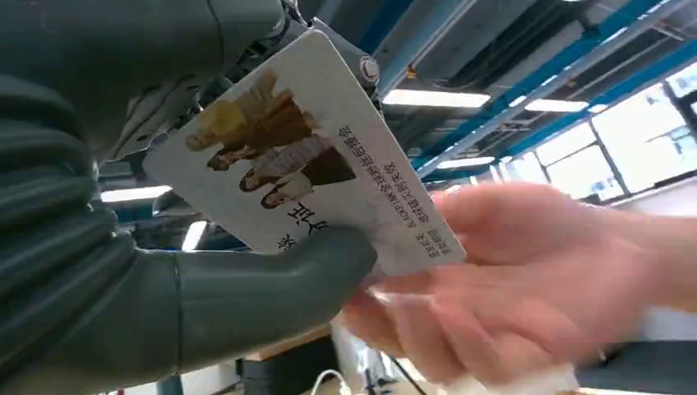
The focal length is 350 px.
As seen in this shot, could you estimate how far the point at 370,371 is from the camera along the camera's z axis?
0.824 m

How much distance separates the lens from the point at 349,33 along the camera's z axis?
2.566m
